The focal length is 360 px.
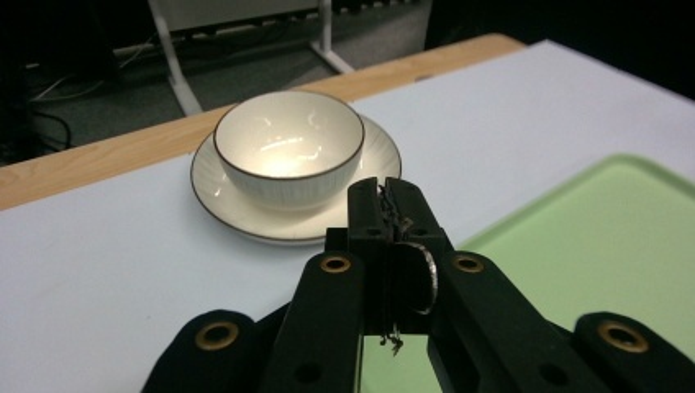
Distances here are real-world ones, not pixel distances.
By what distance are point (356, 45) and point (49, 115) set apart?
56.83 inches

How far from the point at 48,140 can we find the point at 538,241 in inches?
63.93

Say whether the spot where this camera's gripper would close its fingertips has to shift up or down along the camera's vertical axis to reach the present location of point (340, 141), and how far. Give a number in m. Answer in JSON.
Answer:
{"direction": "up", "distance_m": 0.052}

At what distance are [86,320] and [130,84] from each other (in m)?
1.672

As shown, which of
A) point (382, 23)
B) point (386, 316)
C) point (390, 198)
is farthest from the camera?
point (382, 23)

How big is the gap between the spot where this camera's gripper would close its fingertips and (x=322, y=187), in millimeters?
139

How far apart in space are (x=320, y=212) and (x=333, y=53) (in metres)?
1.754

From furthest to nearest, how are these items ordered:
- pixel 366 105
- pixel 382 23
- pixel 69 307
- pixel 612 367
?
pixel 382 23 > pixel 366 105 > pixel 69 307 > pixel 612 367

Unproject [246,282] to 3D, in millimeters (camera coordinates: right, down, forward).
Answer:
(-72, 63, 258)

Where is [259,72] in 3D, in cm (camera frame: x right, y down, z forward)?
(-41.1, -58.8, 169.1)

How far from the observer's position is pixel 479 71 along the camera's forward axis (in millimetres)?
509

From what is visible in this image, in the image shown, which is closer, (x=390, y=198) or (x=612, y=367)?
(x=612, y=367)

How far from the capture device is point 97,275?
0.257m

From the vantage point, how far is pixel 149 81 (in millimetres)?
1613

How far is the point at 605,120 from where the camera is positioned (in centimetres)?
43.7

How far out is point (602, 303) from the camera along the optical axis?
25.5cm

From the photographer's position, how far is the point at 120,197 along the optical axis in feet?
1.016

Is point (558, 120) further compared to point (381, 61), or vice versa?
point (381, 61)

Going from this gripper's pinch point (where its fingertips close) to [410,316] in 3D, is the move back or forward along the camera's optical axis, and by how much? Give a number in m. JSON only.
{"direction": "back", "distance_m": 0.030}

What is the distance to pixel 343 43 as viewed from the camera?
6.466ft

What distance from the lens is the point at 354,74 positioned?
524mm

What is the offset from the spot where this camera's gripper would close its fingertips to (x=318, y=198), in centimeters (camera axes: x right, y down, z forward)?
(-3.0, -0.4, 14.6)

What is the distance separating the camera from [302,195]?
0.813ft

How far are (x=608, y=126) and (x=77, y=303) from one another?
56.0 cm

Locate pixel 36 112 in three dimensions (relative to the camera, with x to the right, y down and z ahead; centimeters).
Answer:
(-122.7, -33.3, 139.7)

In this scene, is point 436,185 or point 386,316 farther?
point 436,185

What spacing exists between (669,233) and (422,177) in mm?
219
